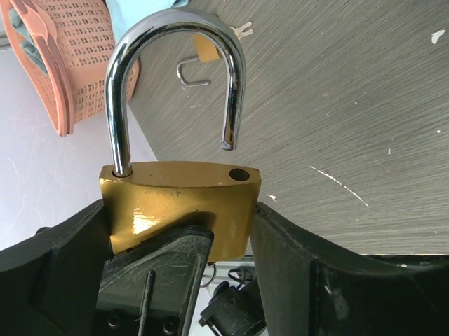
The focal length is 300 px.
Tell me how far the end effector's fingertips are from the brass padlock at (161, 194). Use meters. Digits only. 0.031
